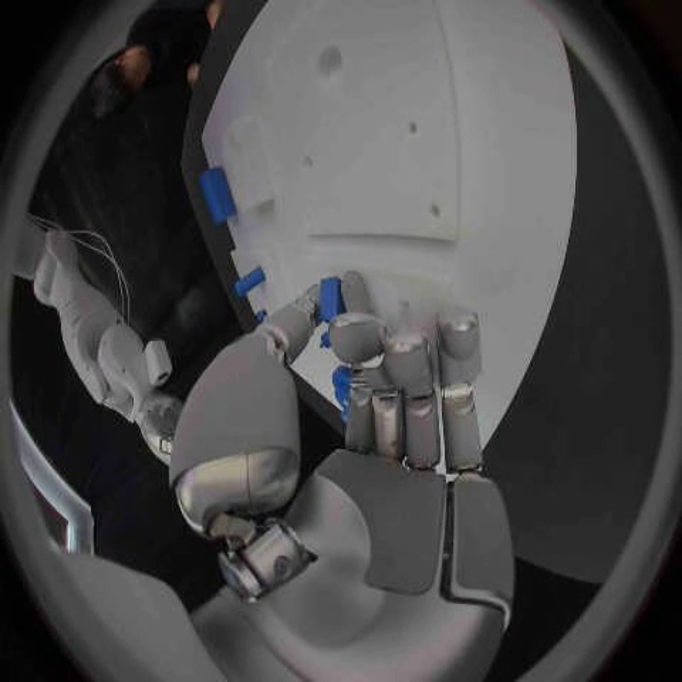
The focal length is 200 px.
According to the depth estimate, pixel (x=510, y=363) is 0.086 meters from the camera.
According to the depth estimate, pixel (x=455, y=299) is 0.096 meters from the camera.
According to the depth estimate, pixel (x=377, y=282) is 0.118 meters from the camera.
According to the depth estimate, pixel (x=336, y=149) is 0.088 meters from the camera.
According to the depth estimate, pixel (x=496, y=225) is 0.064 meters from the camera.
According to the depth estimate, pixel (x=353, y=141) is 0.079 meters from the camera.
